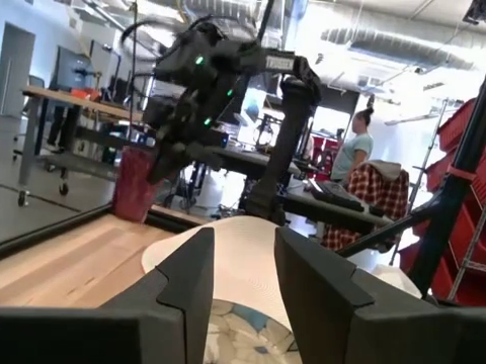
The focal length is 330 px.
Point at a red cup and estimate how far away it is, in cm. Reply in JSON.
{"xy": [135, 193], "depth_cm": 58.0}
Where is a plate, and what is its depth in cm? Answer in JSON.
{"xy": [249, 339], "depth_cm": 40.9}
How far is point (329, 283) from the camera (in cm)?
6.7
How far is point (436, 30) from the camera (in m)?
3.965
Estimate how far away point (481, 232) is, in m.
1.555
